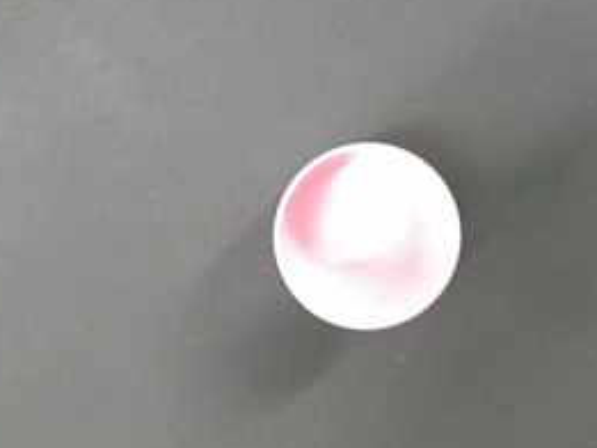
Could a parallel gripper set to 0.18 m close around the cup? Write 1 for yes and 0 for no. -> 1
